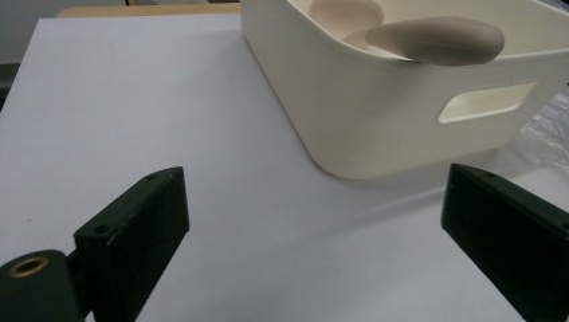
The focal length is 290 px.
the bin @ (376, 114) distance from lens: 0.15 m
camera-to-pixel (46, 216) distance: 0.16 m
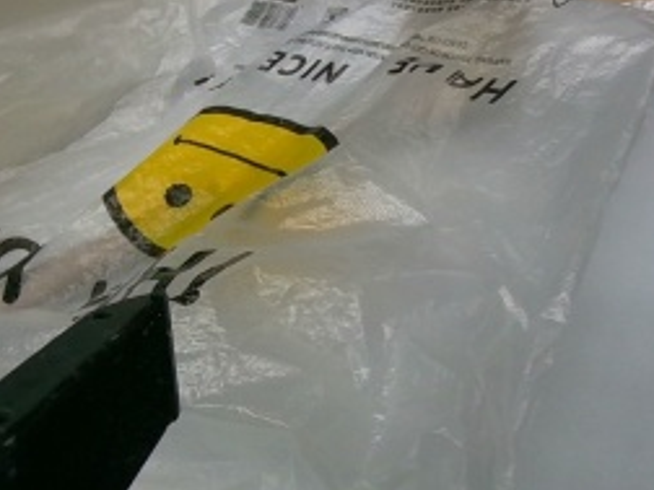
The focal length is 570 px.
the bag @ (258, 213) distance from lens: 0.20 m
camera-to-pixel (81, 460) distance: 0.07 m
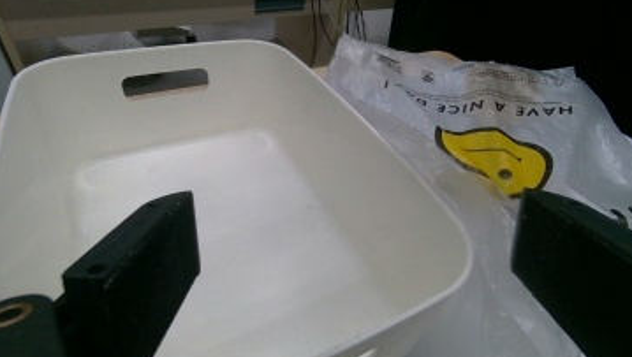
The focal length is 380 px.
the tub @ (231, 65) distance from lens: 0.34 m
camera-to-bag @ (506, 108) distance: 0.40 m
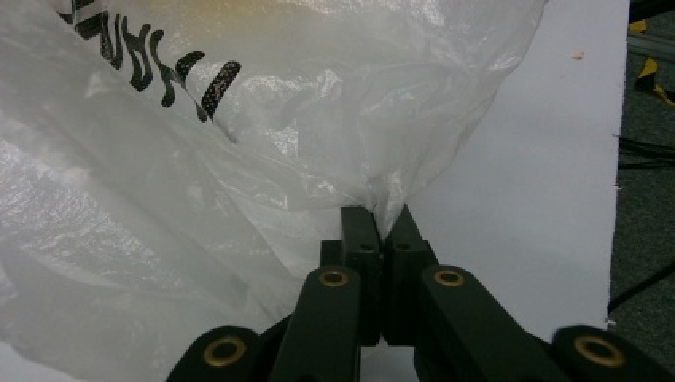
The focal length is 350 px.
the bag @ (239, 159) distance from lens: 0.13 m
camera-to-table @ (542, 198) distance: 0.13 m
